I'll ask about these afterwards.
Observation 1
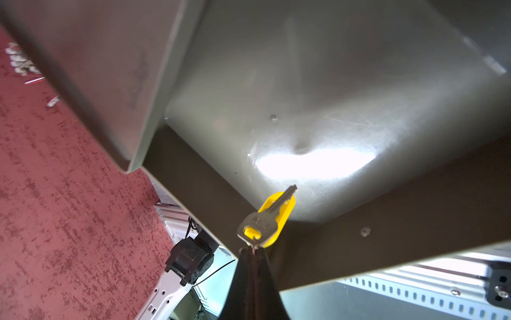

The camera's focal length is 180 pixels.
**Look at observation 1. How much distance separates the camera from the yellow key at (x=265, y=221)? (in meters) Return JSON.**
{"value_m": 0.111}

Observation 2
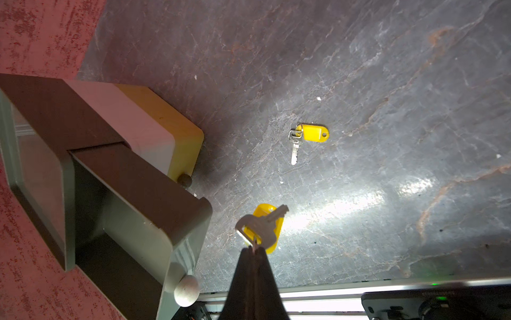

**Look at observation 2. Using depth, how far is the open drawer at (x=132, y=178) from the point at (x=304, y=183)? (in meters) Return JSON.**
{"value_m": 0.239}

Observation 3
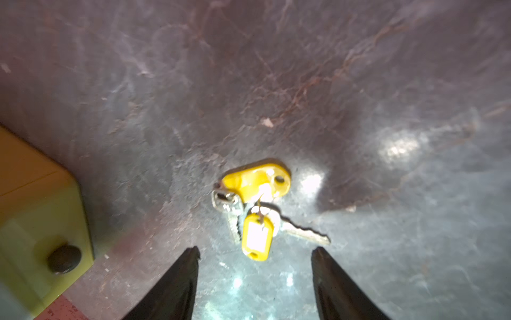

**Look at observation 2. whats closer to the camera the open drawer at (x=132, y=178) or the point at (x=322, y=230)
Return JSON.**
{"value": "open drawer at (x=132, y=178)"}

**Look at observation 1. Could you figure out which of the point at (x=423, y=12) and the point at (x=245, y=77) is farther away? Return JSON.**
{"value": "point at (x=245, y=77)"}

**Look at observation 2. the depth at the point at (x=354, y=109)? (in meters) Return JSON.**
{"value_m": 0.241}

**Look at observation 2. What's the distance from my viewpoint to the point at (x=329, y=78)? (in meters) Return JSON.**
{"value_m": 0.246}

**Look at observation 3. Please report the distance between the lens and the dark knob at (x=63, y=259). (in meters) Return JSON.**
{"value_m": 0.208}

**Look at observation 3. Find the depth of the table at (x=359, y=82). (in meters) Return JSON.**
{"value_m": 0.075}

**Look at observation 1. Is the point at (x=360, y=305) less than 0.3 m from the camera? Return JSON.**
{"value": false}

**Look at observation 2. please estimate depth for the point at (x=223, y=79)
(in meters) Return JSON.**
{"value_m": 0.320}

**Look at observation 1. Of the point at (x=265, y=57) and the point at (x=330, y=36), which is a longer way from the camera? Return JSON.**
{"value": "point at (x=265, y=57)"}

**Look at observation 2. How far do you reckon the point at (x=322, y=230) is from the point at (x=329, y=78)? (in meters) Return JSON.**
{"value_m": 0.222}

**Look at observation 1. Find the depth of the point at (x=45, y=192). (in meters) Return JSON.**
{"value_m": 0.456}

